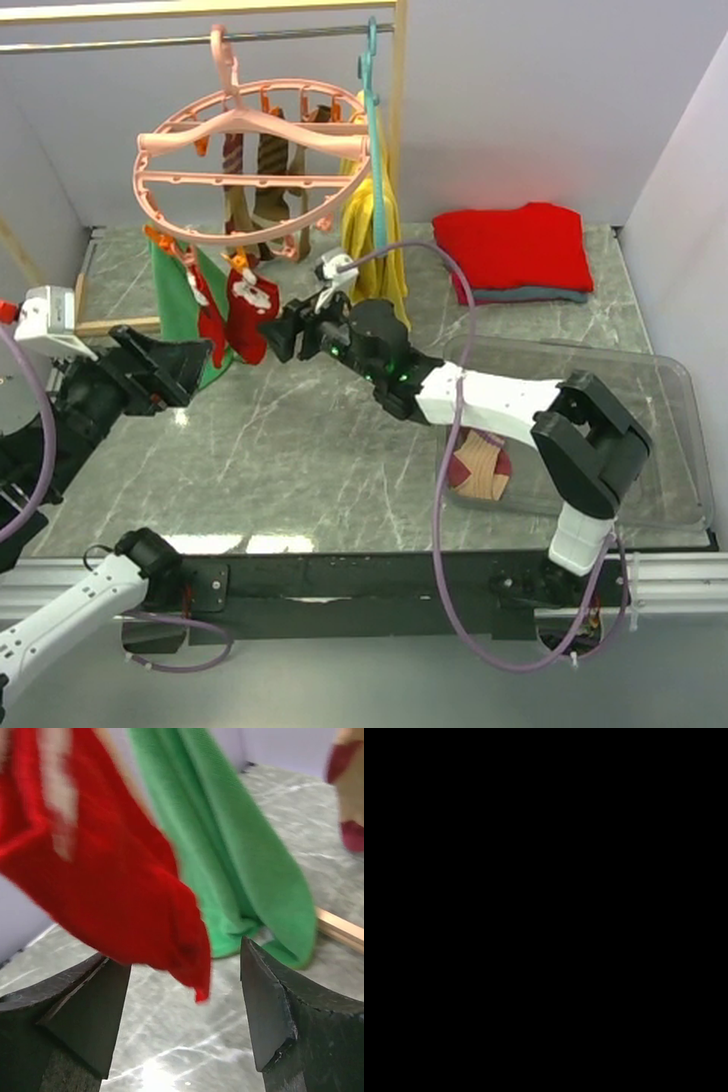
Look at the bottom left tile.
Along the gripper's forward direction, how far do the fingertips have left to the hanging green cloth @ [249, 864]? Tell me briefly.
Estimated 5.9 in.
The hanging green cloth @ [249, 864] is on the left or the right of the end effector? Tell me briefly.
From what I can see, right.
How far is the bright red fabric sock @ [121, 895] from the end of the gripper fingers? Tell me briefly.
Estimated at 2.5 in.
